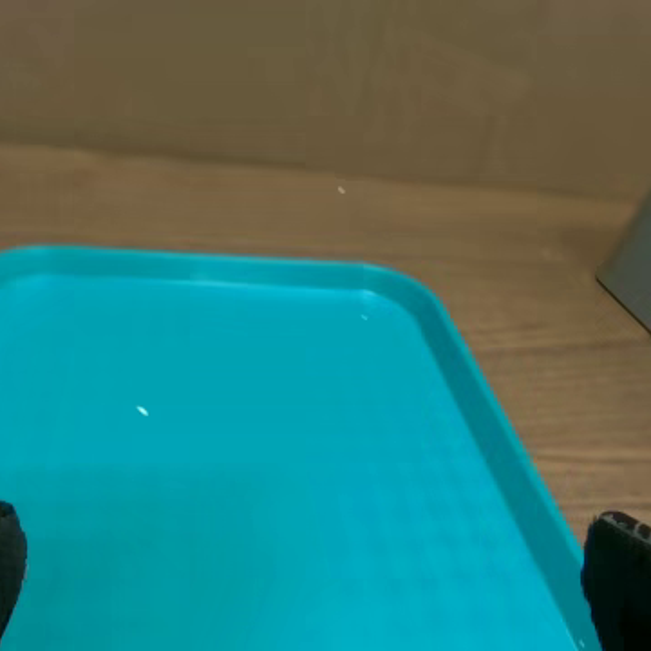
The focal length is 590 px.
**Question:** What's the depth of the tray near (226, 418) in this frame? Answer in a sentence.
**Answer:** The distance from the camera to the tray near (226, 418) comes out to 303 mm.

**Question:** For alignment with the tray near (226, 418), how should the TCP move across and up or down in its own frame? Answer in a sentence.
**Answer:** To line the gripper up with the tray near (226, 418) in its own frame, it should move 42 mm to the left and 103 mm down.

